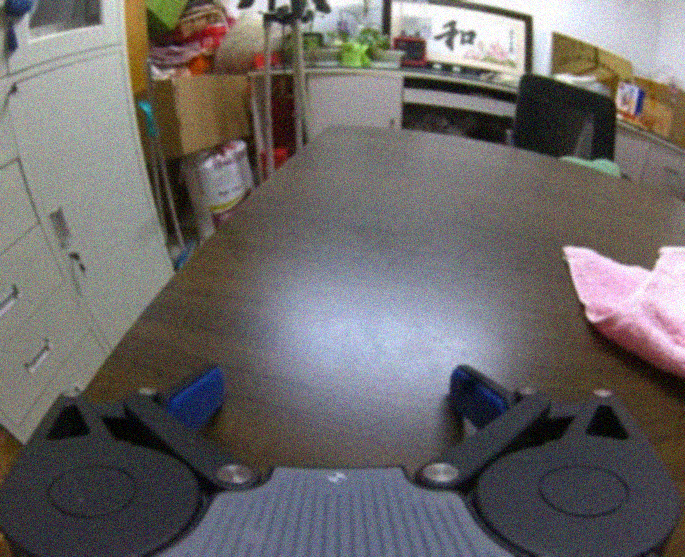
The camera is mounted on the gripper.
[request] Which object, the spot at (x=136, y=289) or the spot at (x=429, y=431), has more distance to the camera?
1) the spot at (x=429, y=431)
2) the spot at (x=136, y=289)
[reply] 2
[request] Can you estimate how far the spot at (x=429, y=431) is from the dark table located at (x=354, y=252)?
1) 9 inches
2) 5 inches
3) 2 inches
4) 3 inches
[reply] 2
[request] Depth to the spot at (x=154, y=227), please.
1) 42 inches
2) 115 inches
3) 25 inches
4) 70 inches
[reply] 1
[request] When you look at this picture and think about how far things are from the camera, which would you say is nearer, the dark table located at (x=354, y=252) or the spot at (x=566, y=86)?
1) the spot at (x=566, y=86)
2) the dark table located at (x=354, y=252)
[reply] 2
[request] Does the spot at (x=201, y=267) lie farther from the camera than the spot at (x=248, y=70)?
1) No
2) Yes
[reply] 1
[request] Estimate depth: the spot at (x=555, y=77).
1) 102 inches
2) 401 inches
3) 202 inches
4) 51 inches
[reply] 4
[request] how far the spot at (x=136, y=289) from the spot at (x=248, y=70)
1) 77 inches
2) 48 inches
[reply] 2
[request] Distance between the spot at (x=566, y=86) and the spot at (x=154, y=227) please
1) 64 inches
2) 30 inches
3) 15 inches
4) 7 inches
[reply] 1
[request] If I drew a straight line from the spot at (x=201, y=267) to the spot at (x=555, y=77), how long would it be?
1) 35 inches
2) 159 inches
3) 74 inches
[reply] 3
